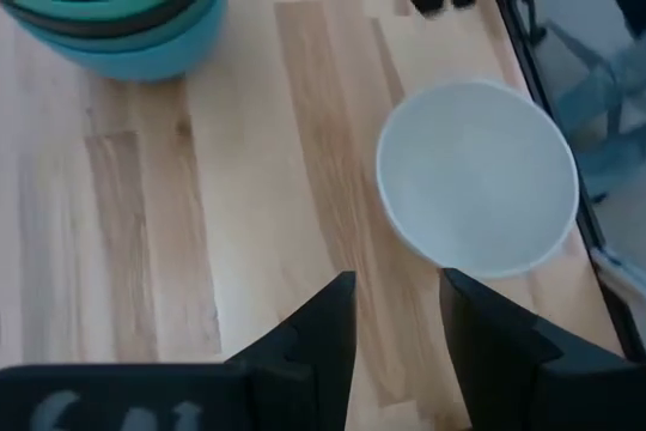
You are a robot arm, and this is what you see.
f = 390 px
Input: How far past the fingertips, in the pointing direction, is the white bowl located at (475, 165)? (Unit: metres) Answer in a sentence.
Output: Projected onto the approach axis, the distance from the fingertips to the white bowl located at (475, 165) comes to 0.255 m.
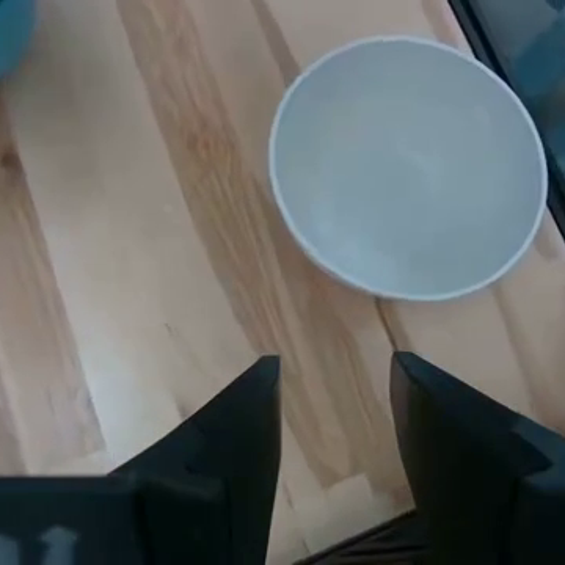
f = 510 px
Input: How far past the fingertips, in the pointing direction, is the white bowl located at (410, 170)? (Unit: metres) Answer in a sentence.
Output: Projected onto the approach axis, the distance from the fingertips to the white bowl located at (410, 170) comes to 0.255 m.
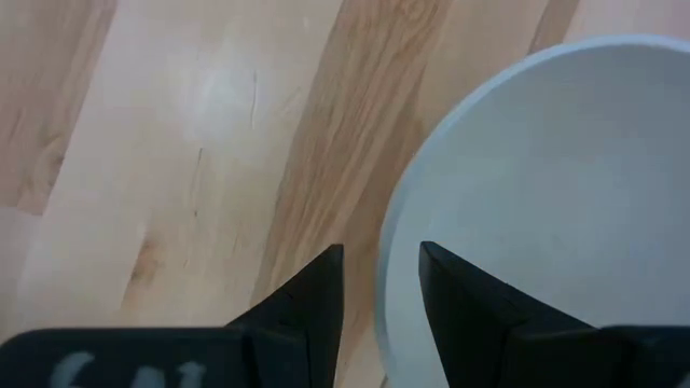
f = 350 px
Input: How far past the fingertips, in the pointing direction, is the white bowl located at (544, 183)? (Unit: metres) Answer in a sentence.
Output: Projected onto the approach axis, the distance from the fingertips to the white bowl located at (544, 183) comes to 0.060 m.
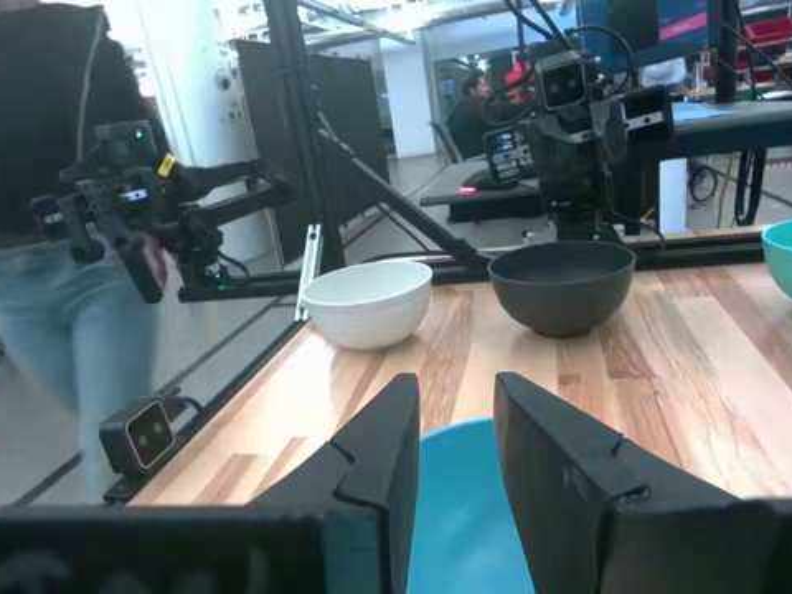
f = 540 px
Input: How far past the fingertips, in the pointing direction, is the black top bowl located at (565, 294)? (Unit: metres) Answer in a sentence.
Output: Projected onto the approach axis, the distance from the fingertips to the black top bowl located at (565, 294) comes to 0.378 m.
